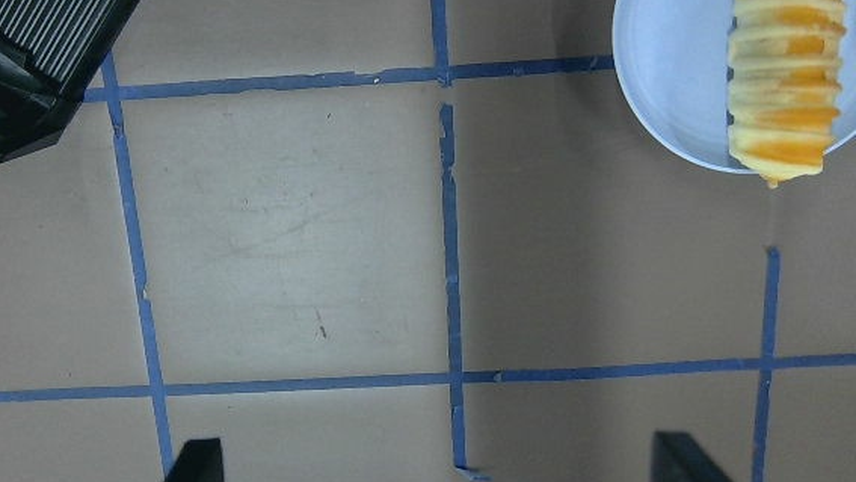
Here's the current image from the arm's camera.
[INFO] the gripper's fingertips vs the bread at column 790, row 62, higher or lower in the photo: lower
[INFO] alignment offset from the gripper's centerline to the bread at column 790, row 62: right by 243 mm and up by 112 mm
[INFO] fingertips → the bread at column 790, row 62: 396 mm
